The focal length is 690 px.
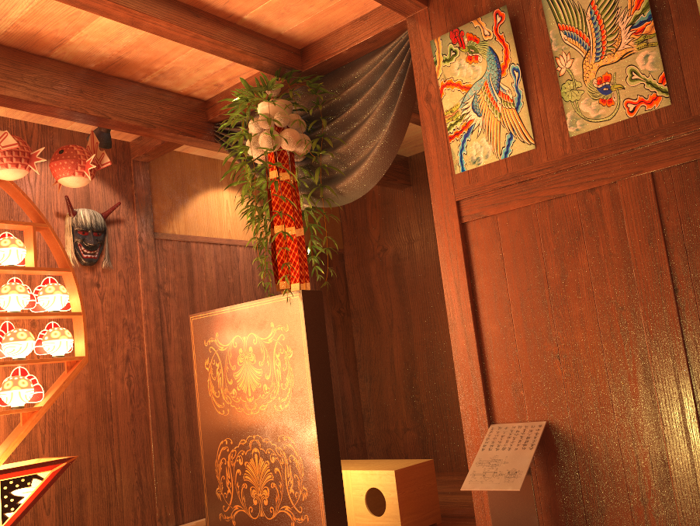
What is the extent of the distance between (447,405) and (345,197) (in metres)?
2.43

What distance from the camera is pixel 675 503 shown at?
2302 millimetres

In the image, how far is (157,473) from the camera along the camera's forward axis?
4.33 m

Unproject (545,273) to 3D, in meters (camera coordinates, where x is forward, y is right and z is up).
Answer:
(2.67, 0.77, -0.04)

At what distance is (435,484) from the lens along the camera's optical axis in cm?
365

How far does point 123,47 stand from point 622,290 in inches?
101

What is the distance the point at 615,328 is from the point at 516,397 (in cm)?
50

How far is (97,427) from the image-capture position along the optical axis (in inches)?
162

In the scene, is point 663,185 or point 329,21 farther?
point 329,21

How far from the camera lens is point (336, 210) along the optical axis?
6.10m

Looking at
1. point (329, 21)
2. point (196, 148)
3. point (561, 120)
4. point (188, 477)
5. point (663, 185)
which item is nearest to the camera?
point (663, 185)

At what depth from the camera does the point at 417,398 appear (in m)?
5.48

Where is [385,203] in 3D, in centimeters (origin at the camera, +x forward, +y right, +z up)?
(578, 30, 50)

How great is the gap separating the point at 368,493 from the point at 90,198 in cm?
247

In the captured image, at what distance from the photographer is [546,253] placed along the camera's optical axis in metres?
2.67

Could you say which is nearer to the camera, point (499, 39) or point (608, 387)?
point (608, 387)

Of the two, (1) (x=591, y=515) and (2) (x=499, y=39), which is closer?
(1) (x=591, y=515)

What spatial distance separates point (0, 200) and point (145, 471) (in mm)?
1800

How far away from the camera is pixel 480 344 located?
2846mm

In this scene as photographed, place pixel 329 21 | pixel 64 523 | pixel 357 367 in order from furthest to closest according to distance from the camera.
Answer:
pixel 357 367 > pixel 64 523 > pixel 329 21

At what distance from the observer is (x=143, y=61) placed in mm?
3579

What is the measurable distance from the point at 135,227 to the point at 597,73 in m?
3.13

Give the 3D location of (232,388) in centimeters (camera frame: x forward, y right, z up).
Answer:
(347, -59, -63)
